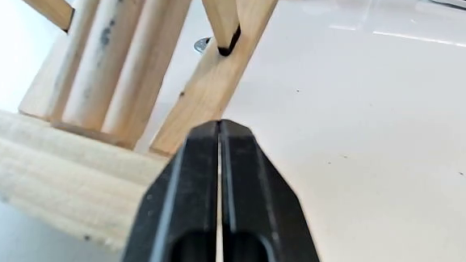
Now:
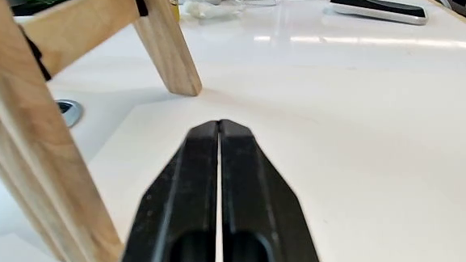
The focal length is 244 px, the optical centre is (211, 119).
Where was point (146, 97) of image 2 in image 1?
[268, 44]
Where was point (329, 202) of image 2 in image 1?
[398, 111]
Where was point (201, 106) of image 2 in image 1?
[309, 53]
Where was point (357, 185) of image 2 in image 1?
[420, 106]
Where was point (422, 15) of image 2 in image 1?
out of view
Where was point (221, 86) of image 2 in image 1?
[324, 44]
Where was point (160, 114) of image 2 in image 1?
[280, 54]
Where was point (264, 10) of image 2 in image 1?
out of view
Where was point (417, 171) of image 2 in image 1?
out of view
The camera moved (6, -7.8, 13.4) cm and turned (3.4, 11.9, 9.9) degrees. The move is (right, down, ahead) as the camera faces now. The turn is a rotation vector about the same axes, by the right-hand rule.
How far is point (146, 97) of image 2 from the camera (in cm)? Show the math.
Same point in image 1: (268, 44)
Lens distortion: small
Without the rotation = (268, 44) rotated by (-3.4, -11.9, -9.9) degrees = (204, 57)
Parallax in x = 204 - 146 = 58 px
Pixels from centre = 204 - 211 = -7 px
Depth = (focal length × move right - pixels from centre × move ahead) / parallax = (244 × 6 - (-7) × 13.4) / 58 = (1464 - (-93.8)) / 58 = 1557.8 / 58 = 26.9 cm
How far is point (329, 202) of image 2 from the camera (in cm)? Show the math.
Same point in image 1: (398, 111)
Lens distortion: small
Without the rotation = (398, 111) rotated by (-3.4, -11.9, -9.9) degrees = (325, 101)
Parallax in y = 101 - 202 = -101 px
Pixels from centre = 101 - 119 = -18 px
Depth = (focal length × move down - pixels from centre × move ahead) / parallax = (244 × (-7.8) - (-18) × 13.4) / (-101) = (-1903.2 - (-241.2)) / (-101) = -1662 / (-101) = 16.5 cm
